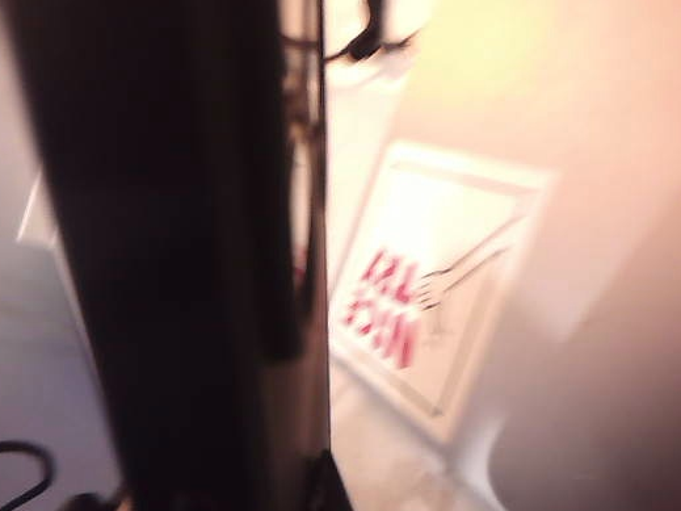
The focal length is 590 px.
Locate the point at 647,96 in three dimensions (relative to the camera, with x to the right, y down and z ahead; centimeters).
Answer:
(8.2, -4.2, 15.8)

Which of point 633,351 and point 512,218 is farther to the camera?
point 512,218

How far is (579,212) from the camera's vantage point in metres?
0.169

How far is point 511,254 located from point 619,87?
0.056 metres

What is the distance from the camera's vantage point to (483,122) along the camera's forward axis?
209 millimetres

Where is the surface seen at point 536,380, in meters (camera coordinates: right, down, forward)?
(0.055, 0.035, 0.168)

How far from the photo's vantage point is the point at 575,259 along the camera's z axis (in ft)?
0.545

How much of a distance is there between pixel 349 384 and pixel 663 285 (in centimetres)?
15.3

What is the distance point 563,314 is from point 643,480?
0.045m

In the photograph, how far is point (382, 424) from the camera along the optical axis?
244 mm

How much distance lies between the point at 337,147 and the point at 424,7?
8.6cm

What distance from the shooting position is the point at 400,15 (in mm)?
310

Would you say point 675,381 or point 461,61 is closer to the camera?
point 675,381

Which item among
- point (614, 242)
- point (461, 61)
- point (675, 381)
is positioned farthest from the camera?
point (461, 61)

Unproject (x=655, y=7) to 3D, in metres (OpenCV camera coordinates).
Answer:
(0.086, -0.068, 0.162)

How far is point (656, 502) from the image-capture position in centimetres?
13.5

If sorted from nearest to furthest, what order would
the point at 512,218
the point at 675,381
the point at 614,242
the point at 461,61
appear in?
the point at 675,381, the point at 614,242, the point at 512,218, the point at 461,61

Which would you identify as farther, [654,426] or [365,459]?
[365,459]

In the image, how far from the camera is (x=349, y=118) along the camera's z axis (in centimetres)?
33.1

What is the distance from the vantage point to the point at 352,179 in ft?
1.032

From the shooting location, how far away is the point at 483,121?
209mm

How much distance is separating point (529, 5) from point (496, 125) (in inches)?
1.67

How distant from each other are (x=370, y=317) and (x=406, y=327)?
0.023 metres
